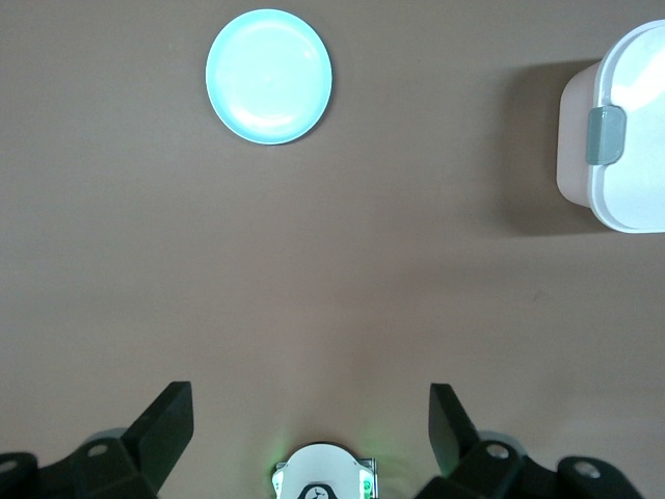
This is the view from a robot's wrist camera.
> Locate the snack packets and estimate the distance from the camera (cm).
I don't see the snack packets anywhere in the frame.
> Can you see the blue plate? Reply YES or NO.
YES.
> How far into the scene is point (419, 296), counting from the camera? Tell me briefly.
Close to 67.6 centimeters.
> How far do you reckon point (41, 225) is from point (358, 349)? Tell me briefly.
Roughly 57.1 centimeters in a straight line.
